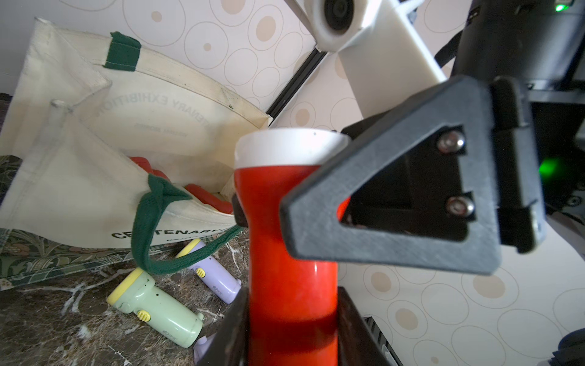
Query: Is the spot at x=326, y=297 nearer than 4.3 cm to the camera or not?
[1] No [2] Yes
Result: 1
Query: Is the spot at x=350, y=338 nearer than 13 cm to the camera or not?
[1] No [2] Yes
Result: 2
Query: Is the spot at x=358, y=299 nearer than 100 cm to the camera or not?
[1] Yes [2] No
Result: 1
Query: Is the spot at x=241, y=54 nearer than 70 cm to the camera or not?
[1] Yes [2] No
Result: 1
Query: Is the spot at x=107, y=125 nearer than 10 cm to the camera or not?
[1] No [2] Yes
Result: 1
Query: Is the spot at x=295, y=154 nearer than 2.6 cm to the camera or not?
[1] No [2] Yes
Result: 1
